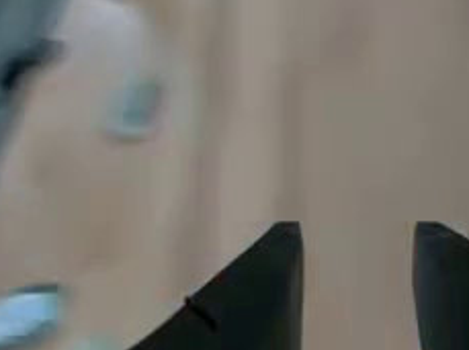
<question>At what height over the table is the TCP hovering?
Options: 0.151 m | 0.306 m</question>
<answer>0.151 m</answer>
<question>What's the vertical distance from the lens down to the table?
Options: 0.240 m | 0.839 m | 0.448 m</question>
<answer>0.240 m</answer>
